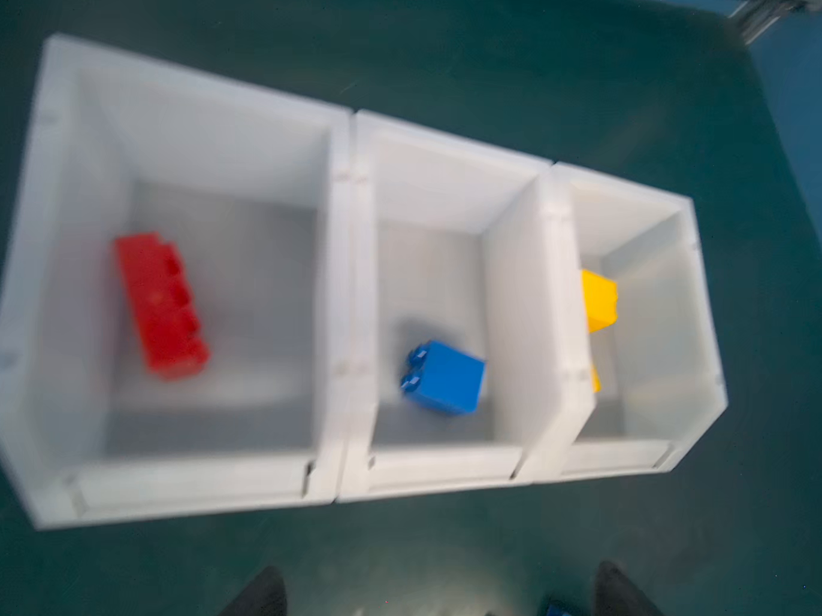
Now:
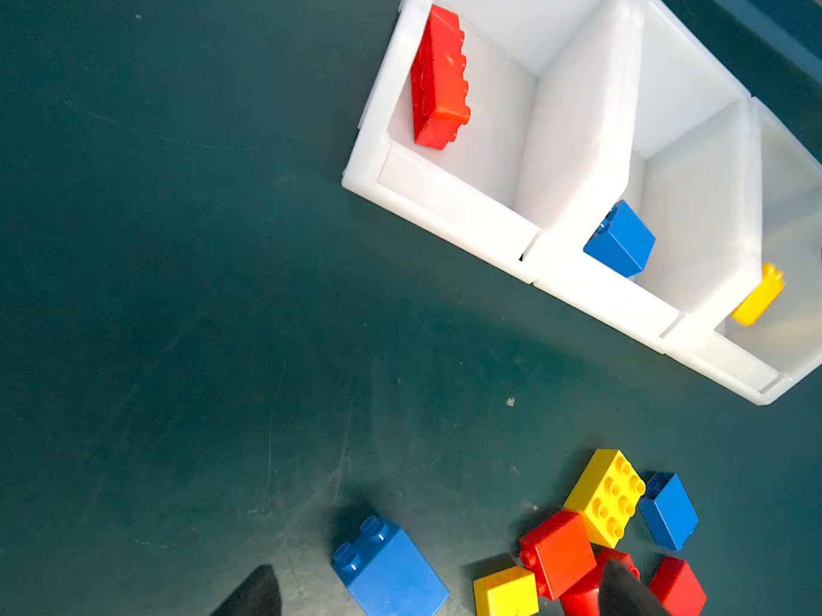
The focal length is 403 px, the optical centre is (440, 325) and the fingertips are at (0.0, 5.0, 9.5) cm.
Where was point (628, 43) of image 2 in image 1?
[352, 206]
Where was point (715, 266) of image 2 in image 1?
[545, 398]
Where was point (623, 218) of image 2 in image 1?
[437, 358]
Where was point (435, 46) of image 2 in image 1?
[131, 292]
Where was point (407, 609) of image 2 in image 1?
out of view
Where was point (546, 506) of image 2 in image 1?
out of view
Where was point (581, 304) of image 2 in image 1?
[401, 491]
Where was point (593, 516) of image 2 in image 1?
out of view
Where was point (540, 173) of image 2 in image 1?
[319, 364]
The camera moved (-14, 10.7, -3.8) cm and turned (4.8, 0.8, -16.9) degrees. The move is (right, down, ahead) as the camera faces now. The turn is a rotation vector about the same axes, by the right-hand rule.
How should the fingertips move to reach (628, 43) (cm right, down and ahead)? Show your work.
Match in image 1: (352, 206)
Lens distortion: small
Corrected for the turn = (352, 206) rotated by (-4.8, -0.8, 16.9) degrees = (381, 221)
Parallax in x = 381 − 628 = -247 px
Pixels from centre = 381 − 440 = -59 px
Depth = (focal length × move right − pixels from centre × move ahead) / parallax = (403 × (-14) − (-59) × (-3.8)) / (-247) = (-5642 − 224.2) / (-247) = -5866.2 / (-247) = 23.7 cm
Right of the camera ≈ 11.1 cm
Down from the camera ≈ -15.6 cm
Offset = (right, down, depth) − fingertips = (11.1, -15.6, 23.7) − (0.0, 5.0, 9.5) = (11.1, -20.6, 14.2) cm
Between the fingers? no
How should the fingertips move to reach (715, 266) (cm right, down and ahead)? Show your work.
Match in image 1: (545, 398)
Lens distortion: small
Corrected for the turn = (545, 398) rotated by (-4.8, -0.8, 16.9) degrees = (510, 460)
Parallax in x = 510 − 715 = -205 px
Pixels from centre = 510 − 440 = 70 px
Depth = (focal length × move right − pixels from centre × move ahead) / parallax = (403 × (-14) − 70 × (-3.8)) / (-205) = (-5642 − (-266)) / (-205) = -5376 / (-205) = 26.2 cm
Right of the camera ≈ 17.9 cm
Down from the camera ≈ -3.6 cm
Offset = (right, down, depth) − fingertips = (17.9, -3.6, 26.2) − (0.0, 5.0, 9.5) = (17.9, -8.6, 16.7) cm
Between the fingers? no
